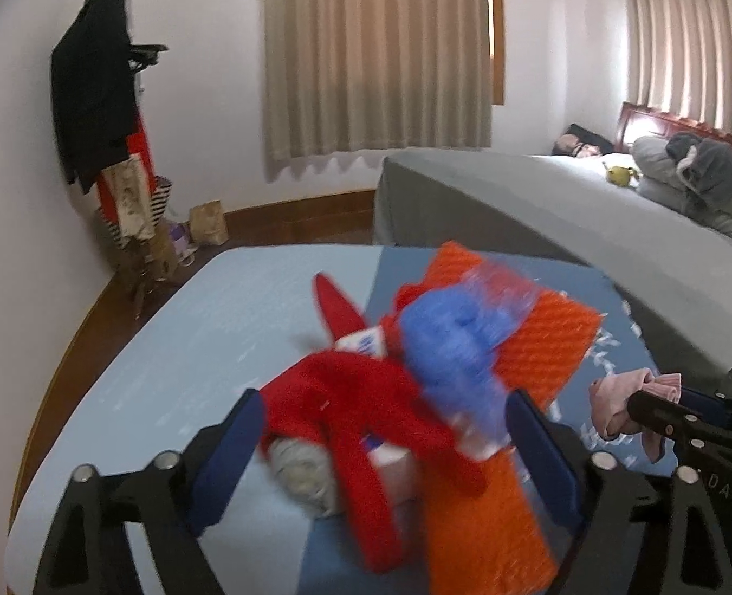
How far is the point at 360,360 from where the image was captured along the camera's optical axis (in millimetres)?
179

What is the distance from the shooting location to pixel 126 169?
980 mm

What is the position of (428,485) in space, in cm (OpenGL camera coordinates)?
(3.3, -10.2, -15.8)

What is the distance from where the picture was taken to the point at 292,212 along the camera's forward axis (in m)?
2.09

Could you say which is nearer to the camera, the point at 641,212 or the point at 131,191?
the point at 641,212

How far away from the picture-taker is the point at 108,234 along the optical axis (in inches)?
50.22

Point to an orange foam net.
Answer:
(542, 347)

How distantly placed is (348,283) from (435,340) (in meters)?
0.24

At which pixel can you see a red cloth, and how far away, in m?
(363, 412), 0.158 m

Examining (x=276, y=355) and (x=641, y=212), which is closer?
(x=276, y=355)

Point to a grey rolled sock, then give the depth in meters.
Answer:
[303, 471], 0.160 meters

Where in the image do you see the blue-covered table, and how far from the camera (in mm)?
(211, 342), 317 mm

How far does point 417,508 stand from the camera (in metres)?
0.17

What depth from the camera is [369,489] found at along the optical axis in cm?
13.5

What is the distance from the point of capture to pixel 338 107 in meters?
1.78

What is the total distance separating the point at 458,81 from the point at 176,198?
1.99 metres

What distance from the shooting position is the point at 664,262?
20.05 inches

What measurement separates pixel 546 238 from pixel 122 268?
1.76 m

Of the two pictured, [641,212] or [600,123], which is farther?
[600,123]

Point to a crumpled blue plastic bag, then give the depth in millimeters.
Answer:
(455, 342), 169 millimeters

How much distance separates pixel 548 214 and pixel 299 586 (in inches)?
35.45

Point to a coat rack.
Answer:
(109, 113)

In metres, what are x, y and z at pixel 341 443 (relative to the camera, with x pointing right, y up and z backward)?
(-0.013, -0.072, -0.153)
